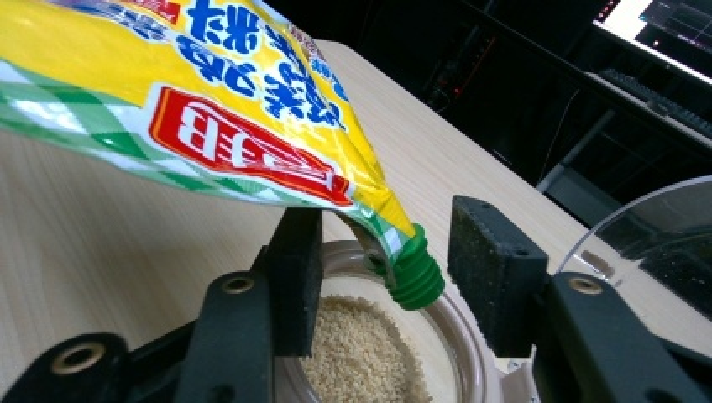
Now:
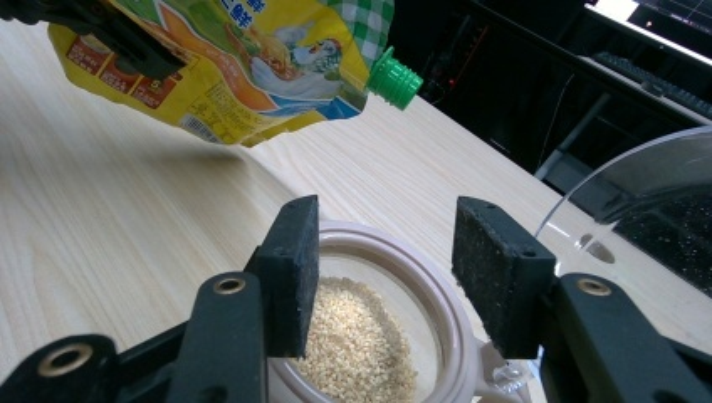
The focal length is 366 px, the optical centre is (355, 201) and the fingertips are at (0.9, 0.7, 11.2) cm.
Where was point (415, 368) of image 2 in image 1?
[429, 393]
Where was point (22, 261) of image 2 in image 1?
[31, 264]
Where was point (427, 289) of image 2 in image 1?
[448, 316]
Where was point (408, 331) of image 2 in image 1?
[423, 355]
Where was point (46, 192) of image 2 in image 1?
[57, 192]
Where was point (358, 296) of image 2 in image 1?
[375, 318]
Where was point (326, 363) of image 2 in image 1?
[343, 388]
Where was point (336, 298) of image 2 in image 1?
[354, 319]
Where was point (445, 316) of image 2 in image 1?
[467, 346]
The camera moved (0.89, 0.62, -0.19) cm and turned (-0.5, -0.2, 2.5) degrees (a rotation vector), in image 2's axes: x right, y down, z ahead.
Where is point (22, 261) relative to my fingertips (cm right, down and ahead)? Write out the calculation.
Match in image 1: (31, 264)
Lens distortion: small
Without the rotation = (31, 264) rotated by (0.5, 0.2, -2.5) degrees = (37, 274)
Shift in x = 37 − 22 = 15 px
Pixels from centre = 37 − 355 = -318 px
Depth = (focal length × move right − pixels from centre × move ahead) ÷ shift = (366 × 0.89 − (-318) × (-0.19)) ÷ 15 = (325.74 − 60.42) ÷ 15 = 265.32 ÷ 15 = 17.7 cm
Right of the camera = (x − centre x) × depth ÷ focal length = (22 − 355) × 17.7 ÷ 366 = -16.1 cm
Down from the camera = (y − centre y) × depth ÷ focal length = (261 − 201) × 17.7 ÷ 366 = 2.9 cm
From the fingertips = (right, down, depth) − fingertips = (-16.1, 2.9, 17.7) − (0.9, 0.7, 11.2) = (-17.0, 2.2, 6.5) cm
Would the fingertips close on that exact spot? no
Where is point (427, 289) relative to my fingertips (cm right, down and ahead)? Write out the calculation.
Match in image 1: (448, 316)
Lens distortion: small
Without the rotation = (448, 316) rotated by (0.5, 0.2, -2.5) degrees = (454, 308)
Shift in x = 454 − 427 = 27 px
Pixels from centre = 454 − 355 = 99 px
Depth = (focal length × move right − pixels from centre × move ahead) ÷ shift = (366 × 0.89 − 99 × (-0.19)) ÷ 27 = (325.74 − (-18.81)) ÷ 27 = 344.55 ÷ 27 = 12.8 cm
Right of the camera = (x − centre x) × depth ÷ focal length = (427 − 355) × 12.8 ÷ 366 = 2.5 cm
Down from the camera = (y − centre y) × depth ÷ focal length = (289 − 201) × 12.8 ÷ 366 = 3.1 cm
From the fingertips = (right, down, depth) − fingertips = (2.5, 3.1, 12.8) − (0.9, 0.7, 11.2) = (1.6, 2.4, 1.6) cm
Would the fingertips close on that exact spot? no
